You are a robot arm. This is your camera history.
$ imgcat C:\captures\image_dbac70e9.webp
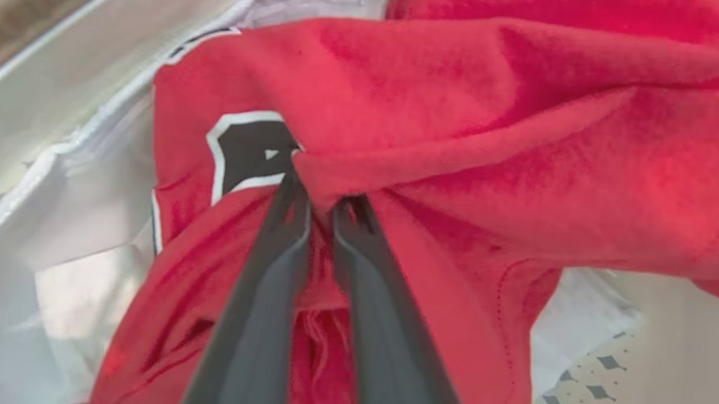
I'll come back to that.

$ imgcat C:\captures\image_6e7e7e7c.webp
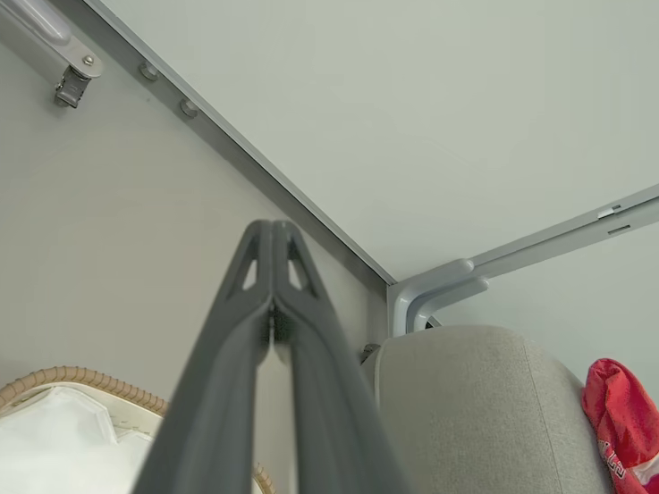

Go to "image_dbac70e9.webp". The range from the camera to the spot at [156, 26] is 4.7 inches.
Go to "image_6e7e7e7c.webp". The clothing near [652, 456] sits 22.7 inches from the camera.
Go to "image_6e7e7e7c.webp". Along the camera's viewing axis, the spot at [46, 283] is 19.1 inches out.
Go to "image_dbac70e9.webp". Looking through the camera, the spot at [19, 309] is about 4.9 inches away.
